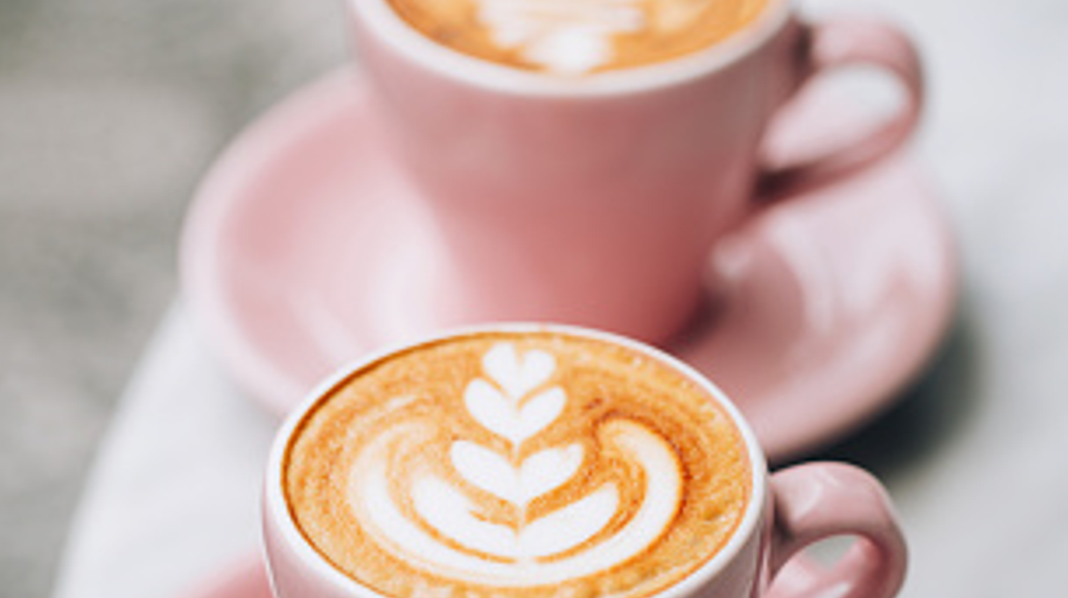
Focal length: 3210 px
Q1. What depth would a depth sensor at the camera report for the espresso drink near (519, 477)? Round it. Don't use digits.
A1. Fifty-five centimetres.

